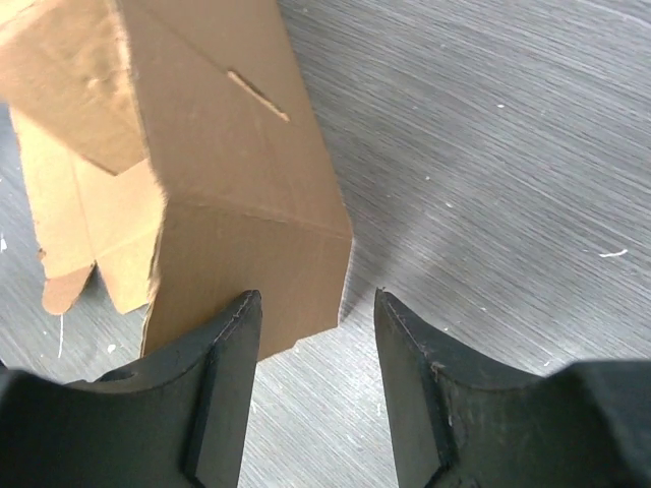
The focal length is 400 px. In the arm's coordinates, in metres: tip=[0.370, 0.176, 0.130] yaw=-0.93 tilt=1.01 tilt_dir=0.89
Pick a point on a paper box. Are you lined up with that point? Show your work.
Paper box: pixel (229, 208)
Where the gripper would land, going straight down: (382, 291)
Offset right in the picture ≈ -0.018 m
Offset up in the picture ≈ 0.028 m
Picture right, in the arm's axes = (cos(yaw), sin(yaw)) = (cos(-0.93), sin(-0.93)) = (0.598, -0.802)
Picture up, in the arm's axes = (-sin(yaw), cos(yaw)) = (0.802, 0.598)
Move = offset right × picture right + offset up × picture up = -0.018 × (0.598, -0.802) + 0.028 × (0.802, 0.598) = (0.012, 0.031) m
Target = tip + move = (0.370, 0.176) + (0.012, 0.031) = (0.382, 0.207) m
Distance to move = √(0.012² + 0.031²) = 0.033 m
Lined up (within 0.02 m)? 0.033 ≥ 0.02, so no
